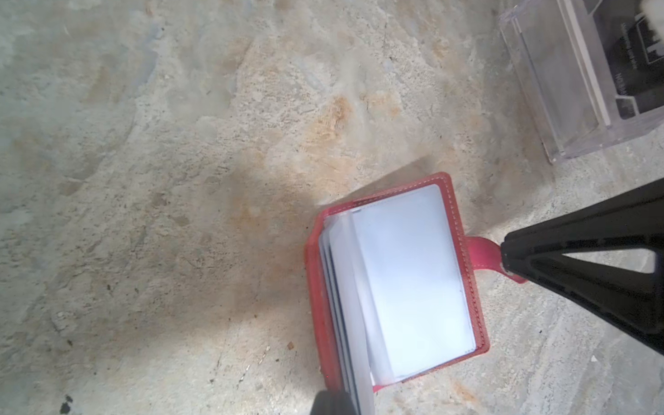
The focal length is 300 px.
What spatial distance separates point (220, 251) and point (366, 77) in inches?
4.87

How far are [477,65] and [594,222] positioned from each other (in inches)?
4.78

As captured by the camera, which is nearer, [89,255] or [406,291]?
[89,255]

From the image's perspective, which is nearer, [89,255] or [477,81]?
[89,255]

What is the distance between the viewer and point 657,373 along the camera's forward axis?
10.57 inches

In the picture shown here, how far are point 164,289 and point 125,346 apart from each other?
1.11 inches

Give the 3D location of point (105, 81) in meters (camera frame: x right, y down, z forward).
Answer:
(-0.102, -0.052, 0.139)

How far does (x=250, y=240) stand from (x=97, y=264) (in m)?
0.07

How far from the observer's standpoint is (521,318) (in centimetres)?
21.5

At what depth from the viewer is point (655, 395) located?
0.27 metres

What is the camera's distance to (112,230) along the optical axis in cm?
13.5

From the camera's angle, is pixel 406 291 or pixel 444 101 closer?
pixel 406 291

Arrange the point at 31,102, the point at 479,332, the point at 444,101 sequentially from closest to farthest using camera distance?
1. the point at 31,102
2. the point at 479,332
3. the point at 444,101

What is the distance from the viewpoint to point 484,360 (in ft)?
0.66

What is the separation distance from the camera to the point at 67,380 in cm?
12.5

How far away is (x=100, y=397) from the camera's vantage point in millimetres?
128

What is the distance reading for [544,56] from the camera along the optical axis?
0.768 feet

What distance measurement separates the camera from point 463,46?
0.21 metres

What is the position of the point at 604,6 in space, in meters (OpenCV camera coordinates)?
(0.175, -0.120, 0.206)

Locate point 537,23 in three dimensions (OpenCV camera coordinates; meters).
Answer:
(0.148, -0.123, 0.230)

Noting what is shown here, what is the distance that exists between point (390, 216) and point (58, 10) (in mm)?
177

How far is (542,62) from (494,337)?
0.19 meters

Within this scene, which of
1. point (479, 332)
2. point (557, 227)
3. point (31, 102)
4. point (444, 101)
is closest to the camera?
point (31, 102)
